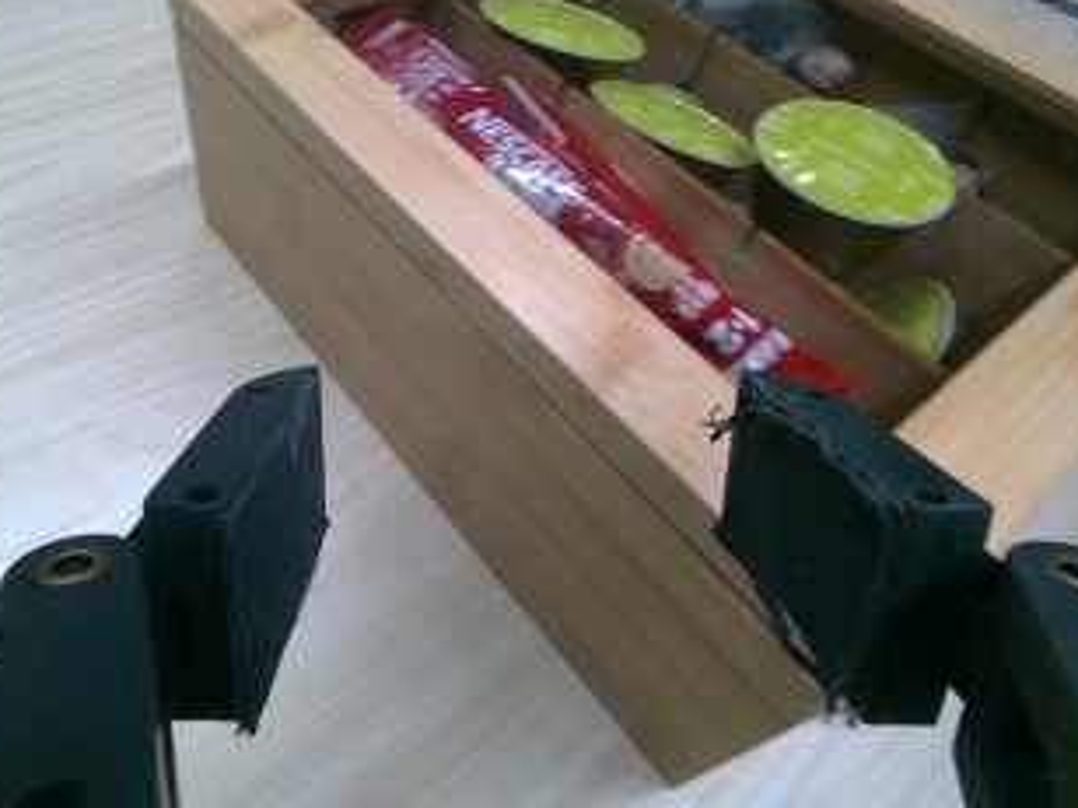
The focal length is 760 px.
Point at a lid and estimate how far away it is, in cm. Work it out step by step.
Position in the image: (855, 162)
Edge pixels: (758, 123), (953, 201)
Size in pixels = √((953 − 758)² + (201 − 123)²) = 210 px
Real size ≈ 5.4 cm
Depth = focal length × real size / size in pixels = 760 × 5.4 / 210 = 19.5 cm
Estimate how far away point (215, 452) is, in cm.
7.9
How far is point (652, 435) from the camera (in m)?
0.129
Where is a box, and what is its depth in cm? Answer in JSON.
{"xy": [540, 397], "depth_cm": 14.7}
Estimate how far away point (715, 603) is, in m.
0.132
